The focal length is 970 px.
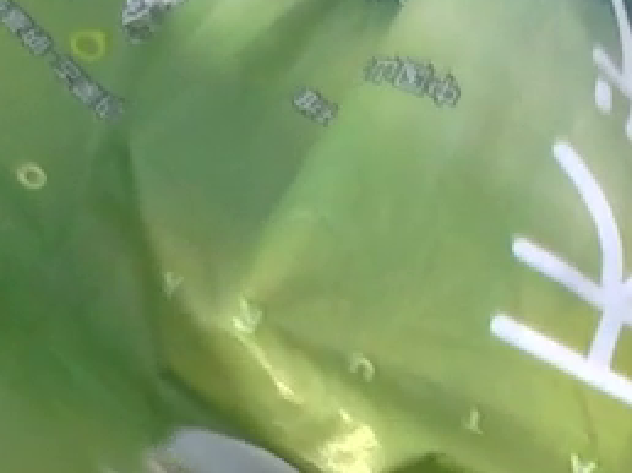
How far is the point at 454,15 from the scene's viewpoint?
0.473 ft

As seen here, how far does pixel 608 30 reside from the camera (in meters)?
0.152

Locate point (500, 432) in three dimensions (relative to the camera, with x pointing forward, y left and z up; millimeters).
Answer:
(127, -25, -26)

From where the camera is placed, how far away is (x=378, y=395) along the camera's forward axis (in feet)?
0.412

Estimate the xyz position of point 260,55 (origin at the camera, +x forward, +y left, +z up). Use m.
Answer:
(0.164, 0.009, 0.030)

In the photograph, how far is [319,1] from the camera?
166 mm

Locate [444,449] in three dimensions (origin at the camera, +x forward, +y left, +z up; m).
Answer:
(0.122, -0.017, -0.028)

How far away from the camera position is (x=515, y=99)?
0.463 ft

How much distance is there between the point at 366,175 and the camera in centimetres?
13.4

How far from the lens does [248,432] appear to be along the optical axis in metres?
0.127

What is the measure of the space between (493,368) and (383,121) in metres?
0.038

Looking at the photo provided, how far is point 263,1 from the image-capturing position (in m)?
0.166

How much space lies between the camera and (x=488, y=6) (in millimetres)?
145
